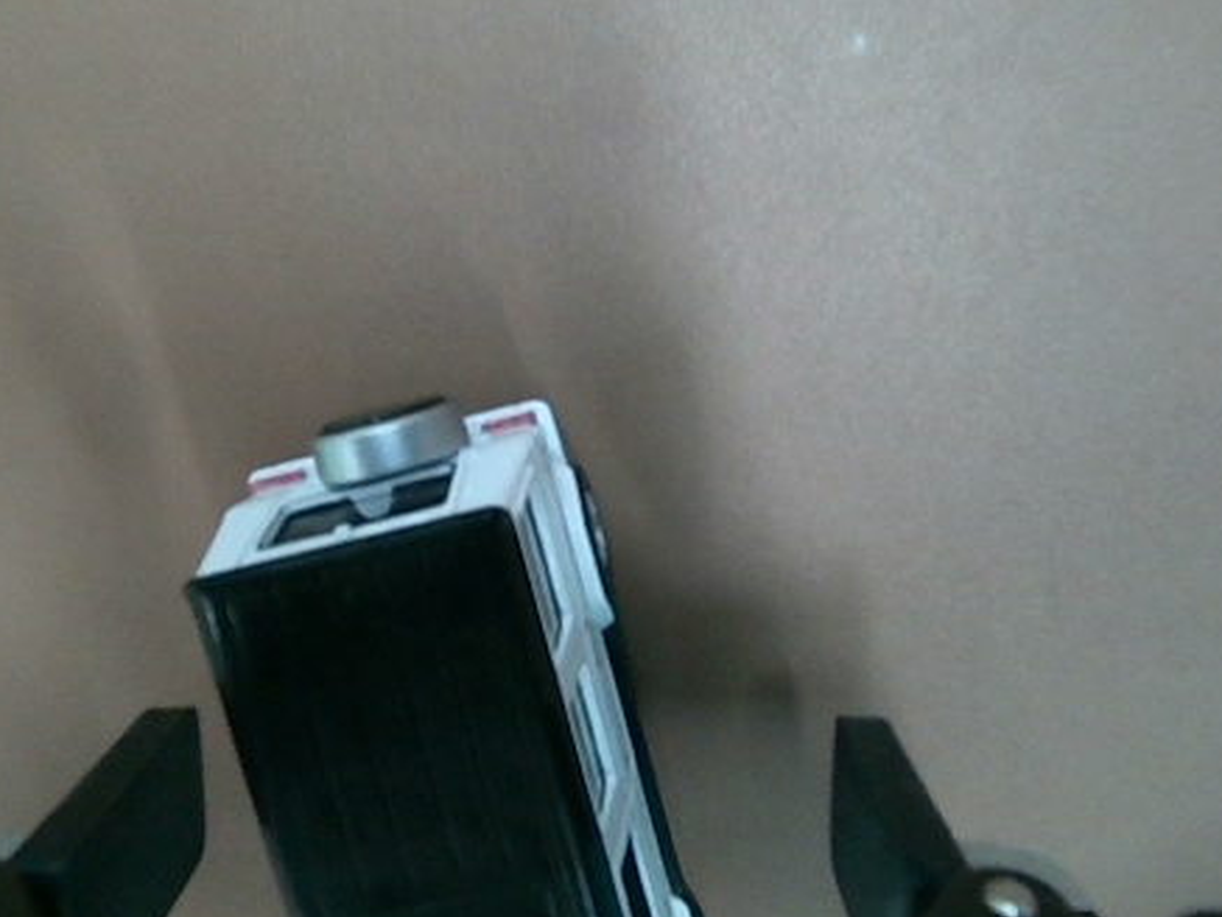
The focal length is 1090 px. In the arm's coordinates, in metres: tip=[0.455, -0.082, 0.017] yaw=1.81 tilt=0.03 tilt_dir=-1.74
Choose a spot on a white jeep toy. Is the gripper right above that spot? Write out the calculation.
White jeep toy: pixel (446, 717)
Where the gripper would land: (528, 744)
Gap right in the image ≈ -0.006 m
Gap up in the image ≈ 0.020 m
Image right, in the arm's axes = (cos(yaw), sin(yaw)) = (cos(1.81), sin(1.81)) = (-0.237, 0.972)
Image up, in the arm's axes = (-sin(yaw), cos(yaw)) = (-0.972, -0.237)
Move = gap right · image right + gap up · image up = -0.006 · (-0.237, 0.972) + 0.020 · (-0.972, -0.237) = (-0.018, -0.011) m
Goal = tip + move = (0.455, -0.082) + (-0.018, -0.011) = (0.437, -0.093) m
Length of the move = √((-0.018)² + (-0.011)²) = 0.021 m
Lined up (within 0.02 m)? 0.021 ≥ 0.02, so no
